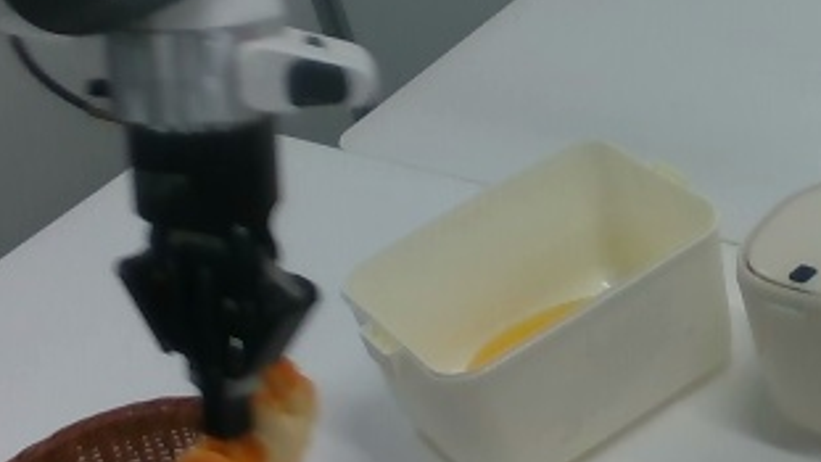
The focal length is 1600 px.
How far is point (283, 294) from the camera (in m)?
0.812
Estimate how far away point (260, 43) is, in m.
0.780
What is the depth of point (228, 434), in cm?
86.0
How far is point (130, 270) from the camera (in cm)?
86.5
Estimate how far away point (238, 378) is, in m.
0.849
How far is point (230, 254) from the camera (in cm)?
81.8
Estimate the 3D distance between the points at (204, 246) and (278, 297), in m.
0.052
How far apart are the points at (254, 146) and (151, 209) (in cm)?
6.0
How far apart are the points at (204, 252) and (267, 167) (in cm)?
5.8
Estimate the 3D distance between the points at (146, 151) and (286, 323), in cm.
11.1
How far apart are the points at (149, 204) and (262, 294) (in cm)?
7.6
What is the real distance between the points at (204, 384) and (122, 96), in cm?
16.7
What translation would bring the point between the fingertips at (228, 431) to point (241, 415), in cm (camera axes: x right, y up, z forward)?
1.1, 1.1, -1.6
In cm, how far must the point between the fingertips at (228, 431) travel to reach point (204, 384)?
3.3
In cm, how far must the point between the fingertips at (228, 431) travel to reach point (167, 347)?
5.7
